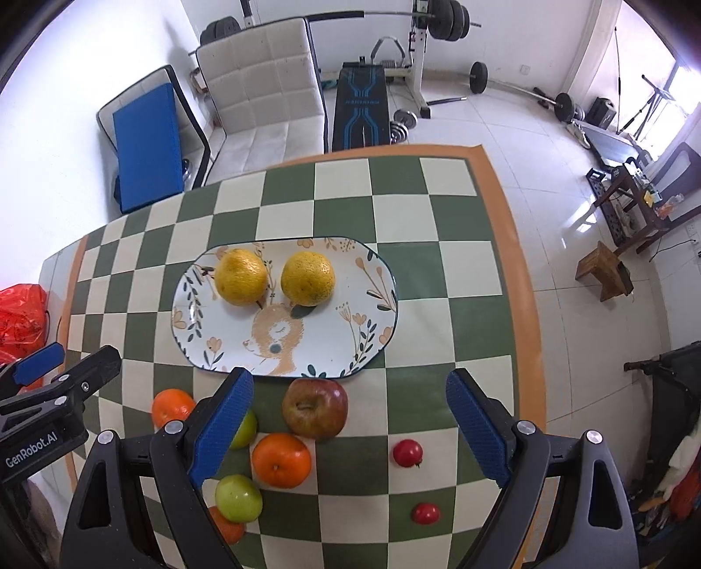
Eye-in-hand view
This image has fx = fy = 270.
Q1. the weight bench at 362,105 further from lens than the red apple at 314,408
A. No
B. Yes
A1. B

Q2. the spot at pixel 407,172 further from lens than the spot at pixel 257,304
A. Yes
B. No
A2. A

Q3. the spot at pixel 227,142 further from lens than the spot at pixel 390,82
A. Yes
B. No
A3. B

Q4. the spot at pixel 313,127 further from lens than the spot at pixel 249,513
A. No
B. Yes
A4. B

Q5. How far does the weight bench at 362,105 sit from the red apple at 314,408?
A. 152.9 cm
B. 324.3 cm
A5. A

